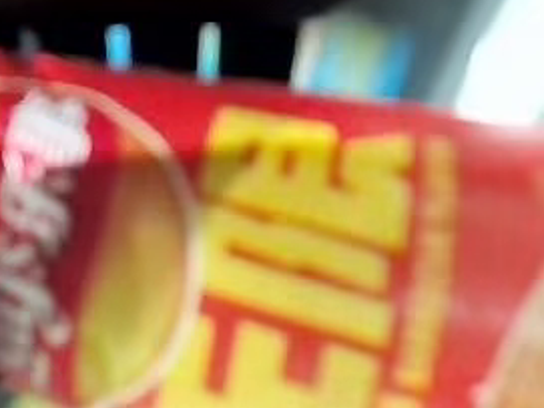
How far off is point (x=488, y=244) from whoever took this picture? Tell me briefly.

About 8.6cm from the camera.

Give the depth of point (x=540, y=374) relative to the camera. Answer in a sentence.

It's roughly 8.6cm from the lens.

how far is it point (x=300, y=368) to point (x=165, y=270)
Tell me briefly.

Around 2.2cm, point to point.

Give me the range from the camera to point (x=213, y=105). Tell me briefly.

Looks like 8.4cm.

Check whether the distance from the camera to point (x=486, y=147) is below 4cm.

no

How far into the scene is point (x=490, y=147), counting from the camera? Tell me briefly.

About 8.7cm.

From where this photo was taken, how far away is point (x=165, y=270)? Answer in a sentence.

Point (x=165, y=270) sits about 8.4cm away.

